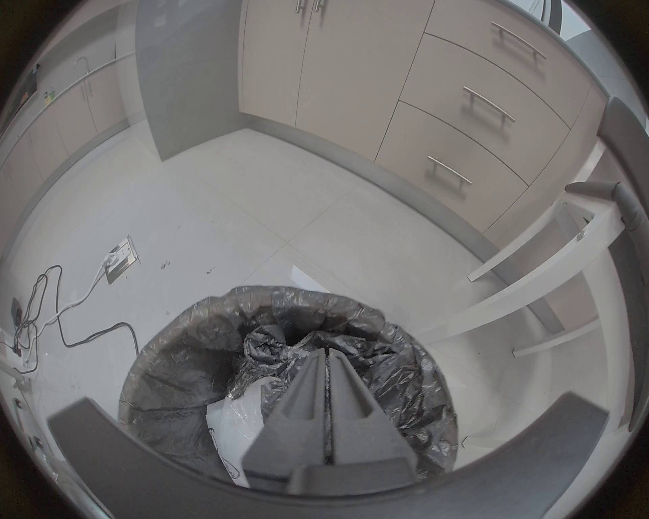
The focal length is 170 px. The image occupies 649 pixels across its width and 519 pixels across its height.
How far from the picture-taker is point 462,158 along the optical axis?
0.380 meters

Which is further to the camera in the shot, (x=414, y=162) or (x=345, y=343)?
(x=414, y=162)

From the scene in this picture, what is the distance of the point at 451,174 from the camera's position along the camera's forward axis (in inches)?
16.96

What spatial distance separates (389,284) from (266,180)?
0.525 meters

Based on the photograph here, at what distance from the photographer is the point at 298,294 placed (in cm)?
10.3

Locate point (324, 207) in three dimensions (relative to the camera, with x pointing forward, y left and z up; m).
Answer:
(0.540, 0.000, 0.162)

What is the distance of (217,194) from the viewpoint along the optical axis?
495 millimetres

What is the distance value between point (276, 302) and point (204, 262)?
37.4 centimetres

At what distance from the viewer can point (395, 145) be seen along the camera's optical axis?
0.479m

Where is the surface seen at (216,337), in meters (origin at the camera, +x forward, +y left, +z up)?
(0.091, 0.066, -0.048)

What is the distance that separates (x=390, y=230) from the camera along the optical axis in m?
0.541

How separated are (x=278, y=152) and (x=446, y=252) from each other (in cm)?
79.1

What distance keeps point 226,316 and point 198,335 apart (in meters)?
0.022

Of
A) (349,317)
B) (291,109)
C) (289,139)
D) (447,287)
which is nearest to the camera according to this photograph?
(349,317)

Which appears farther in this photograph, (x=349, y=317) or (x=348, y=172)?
(x=348, y=172)

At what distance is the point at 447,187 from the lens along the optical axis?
46.3 centimetres

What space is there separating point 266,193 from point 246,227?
153 millimetres

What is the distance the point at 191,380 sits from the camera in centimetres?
8.4

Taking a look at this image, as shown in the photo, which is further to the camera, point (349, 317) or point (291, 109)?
point (291, 109)

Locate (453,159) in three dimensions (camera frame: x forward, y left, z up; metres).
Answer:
(0.398, -0.379, 0.293)

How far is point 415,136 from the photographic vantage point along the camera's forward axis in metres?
0.423

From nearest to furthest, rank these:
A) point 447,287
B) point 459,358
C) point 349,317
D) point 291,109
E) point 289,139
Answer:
1. point 349,317
2. point 459,358
3. point 447,287
4. point 291,109
5. point 289,139

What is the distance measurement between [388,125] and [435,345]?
0.639 meters
